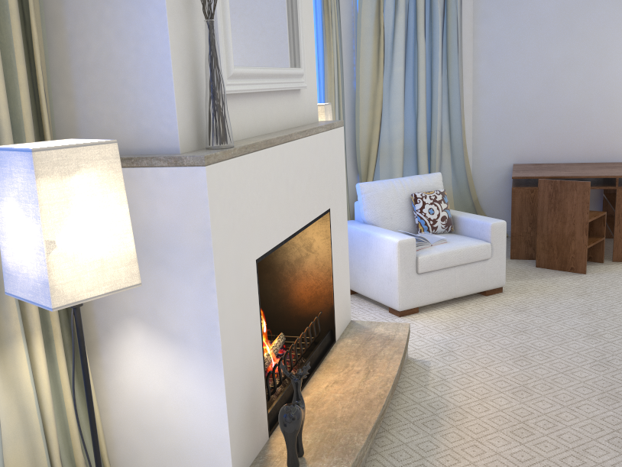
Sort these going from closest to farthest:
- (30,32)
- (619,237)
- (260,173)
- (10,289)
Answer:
(10,289), (30,32), (260,173), (619,237)

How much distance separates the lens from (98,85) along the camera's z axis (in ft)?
6.07

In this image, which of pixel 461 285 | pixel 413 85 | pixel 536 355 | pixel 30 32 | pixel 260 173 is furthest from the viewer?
pixel 413 85

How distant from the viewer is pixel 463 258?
3.92 meters

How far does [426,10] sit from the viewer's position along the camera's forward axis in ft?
16.5

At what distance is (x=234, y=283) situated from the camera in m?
1.93

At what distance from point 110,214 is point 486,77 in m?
4.53

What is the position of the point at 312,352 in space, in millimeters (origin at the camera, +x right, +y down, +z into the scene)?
(5, 487, 2752)

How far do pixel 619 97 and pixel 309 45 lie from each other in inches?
128

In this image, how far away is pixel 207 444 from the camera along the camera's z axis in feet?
6.34

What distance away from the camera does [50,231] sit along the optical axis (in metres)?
1.32

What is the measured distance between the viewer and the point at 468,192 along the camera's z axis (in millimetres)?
5433

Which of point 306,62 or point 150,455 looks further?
point 306,62

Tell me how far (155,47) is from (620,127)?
441cm

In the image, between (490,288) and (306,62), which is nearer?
(306,62)

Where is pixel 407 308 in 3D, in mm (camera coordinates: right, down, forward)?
(545, 422, 3803)

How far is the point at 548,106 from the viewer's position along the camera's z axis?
17.4 feet

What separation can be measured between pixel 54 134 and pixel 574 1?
4454mm

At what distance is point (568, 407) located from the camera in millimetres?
2676

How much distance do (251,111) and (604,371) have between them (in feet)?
6.35

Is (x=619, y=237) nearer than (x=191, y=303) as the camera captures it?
No

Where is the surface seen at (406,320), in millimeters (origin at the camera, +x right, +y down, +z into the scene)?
(533, 484, 3745)

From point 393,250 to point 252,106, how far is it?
1657 millimetres
